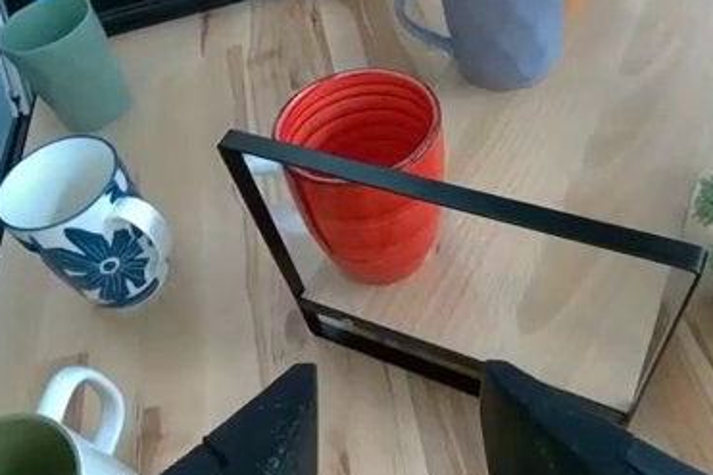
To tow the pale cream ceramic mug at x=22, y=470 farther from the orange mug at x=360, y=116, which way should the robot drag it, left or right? left
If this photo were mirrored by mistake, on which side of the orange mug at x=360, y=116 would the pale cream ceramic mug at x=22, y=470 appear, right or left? right
